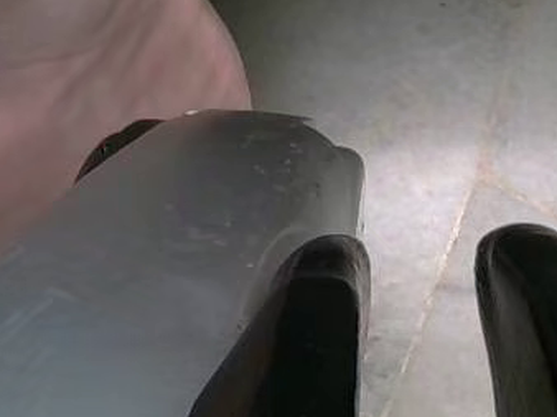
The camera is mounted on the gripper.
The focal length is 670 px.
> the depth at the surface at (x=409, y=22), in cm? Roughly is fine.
51
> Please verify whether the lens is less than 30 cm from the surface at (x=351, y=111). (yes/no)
No.
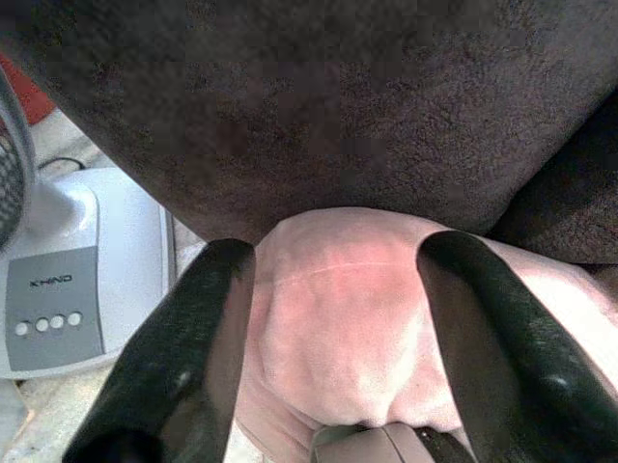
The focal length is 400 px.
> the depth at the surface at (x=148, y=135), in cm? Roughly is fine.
14
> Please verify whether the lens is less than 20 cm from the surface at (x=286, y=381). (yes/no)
Yes.
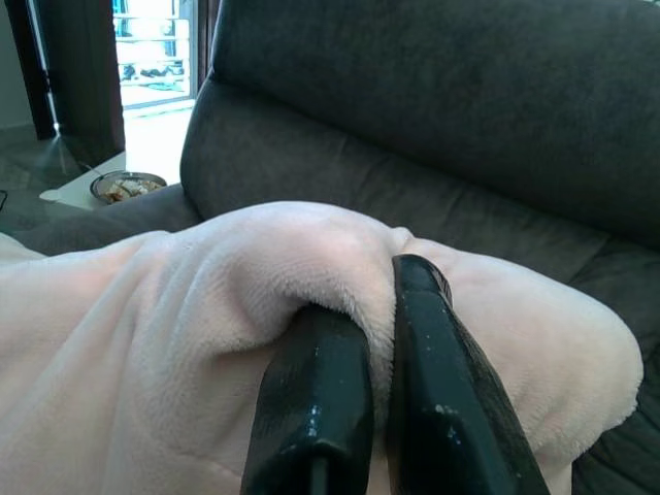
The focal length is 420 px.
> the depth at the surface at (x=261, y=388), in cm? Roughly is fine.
6
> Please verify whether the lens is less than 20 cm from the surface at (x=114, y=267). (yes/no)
Yes.
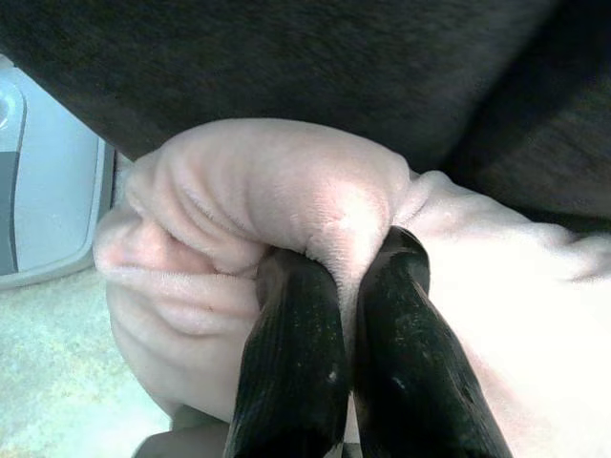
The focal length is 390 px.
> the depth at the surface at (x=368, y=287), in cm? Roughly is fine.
7
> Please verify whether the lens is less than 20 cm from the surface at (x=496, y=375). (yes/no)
Yes.
